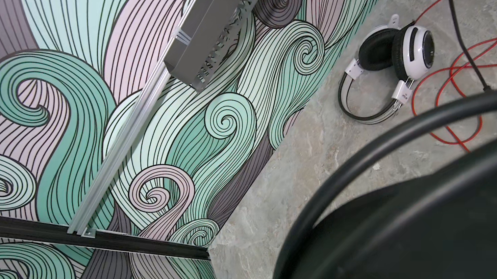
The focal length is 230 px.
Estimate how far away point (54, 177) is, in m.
0.526
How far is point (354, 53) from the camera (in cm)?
65.0
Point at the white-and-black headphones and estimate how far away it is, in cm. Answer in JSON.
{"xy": [405, 39], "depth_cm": 44.0}
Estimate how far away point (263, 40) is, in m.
0.596
